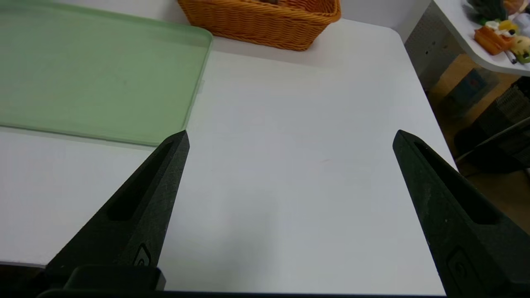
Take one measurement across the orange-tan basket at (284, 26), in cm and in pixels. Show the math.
True span ≈ 23.8 cm
Edge pixels: (193, 25), (327, 25)
Span in the image = 327 − 193 = 134 px
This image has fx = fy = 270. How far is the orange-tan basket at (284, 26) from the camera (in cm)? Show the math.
Depth = focal length × true span ÷ span in the image = 270 × 23.8 ÷ 134 = 48.0 cm
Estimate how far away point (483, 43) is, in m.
0.647
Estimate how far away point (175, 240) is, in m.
0.279
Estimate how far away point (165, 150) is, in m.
0.101
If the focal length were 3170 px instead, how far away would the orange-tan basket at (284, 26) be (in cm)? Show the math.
Depth = focal length × true span ÷ span in the image = 3170 × 23.8 ÷ 134 = 563.0 cm
